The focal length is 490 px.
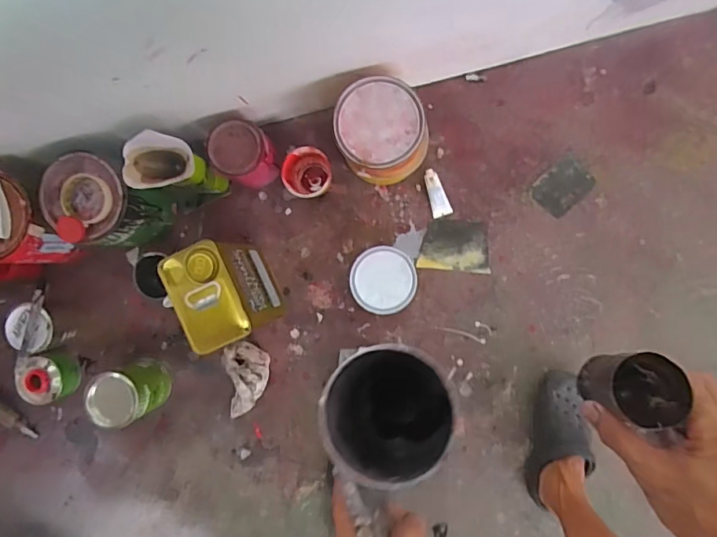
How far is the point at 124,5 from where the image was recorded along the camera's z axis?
90.8cm

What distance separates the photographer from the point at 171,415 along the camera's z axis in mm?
1084

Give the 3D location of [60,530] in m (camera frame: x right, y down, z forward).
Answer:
(-0.674, 0.594, 1.118)

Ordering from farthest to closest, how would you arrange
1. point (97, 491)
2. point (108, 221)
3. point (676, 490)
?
point (97, 491)
point (108, 221)
point (676, 490)

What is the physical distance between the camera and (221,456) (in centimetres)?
106.9

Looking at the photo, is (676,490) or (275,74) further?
(275,74)

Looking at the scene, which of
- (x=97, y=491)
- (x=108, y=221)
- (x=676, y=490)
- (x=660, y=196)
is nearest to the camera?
(x=676, y=490)

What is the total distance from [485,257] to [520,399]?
11.53 inches

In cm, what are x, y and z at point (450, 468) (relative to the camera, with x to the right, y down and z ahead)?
(18.9, 41.4, 102.1)

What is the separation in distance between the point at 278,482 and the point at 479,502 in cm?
42.2

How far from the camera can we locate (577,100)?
3.280ft

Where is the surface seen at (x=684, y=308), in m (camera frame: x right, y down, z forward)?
(0.645, 0.080, 0.978)

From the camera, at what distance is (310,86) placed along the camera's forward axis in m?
1.016

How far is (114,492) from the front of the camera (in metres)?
1.102

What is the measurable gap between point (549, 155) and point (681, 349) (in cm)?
46.3

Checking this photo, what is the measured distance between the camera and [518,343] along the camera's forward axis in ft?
3.248

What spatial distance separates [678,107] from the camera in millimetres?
983

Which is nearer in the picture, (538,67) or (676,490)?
(676,490)

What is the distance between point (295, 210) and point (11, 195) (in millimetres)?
525

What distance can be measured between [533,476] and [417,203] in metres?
0.593

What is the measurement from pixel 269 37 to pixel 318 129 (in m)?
0.202

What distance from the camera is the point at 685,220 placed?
0.982 m

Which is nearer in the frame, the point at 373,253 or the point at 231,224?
the point at 373,253
